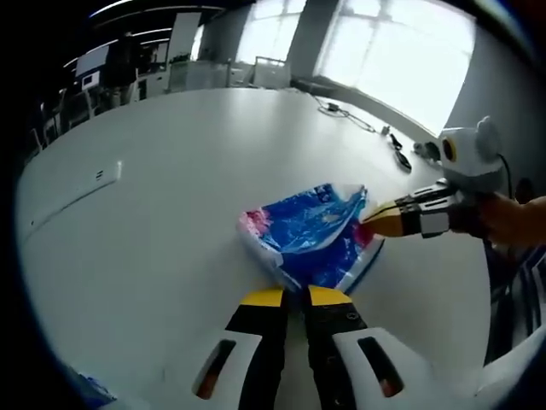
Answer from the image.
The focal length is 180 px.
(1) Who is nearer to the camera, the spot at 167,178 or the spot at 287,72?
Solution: the spot at 167,178
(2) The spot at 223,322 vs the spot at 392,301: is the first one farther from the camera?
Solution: no
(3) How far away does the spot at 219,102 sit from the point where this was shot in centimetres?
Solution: 45.6 cm
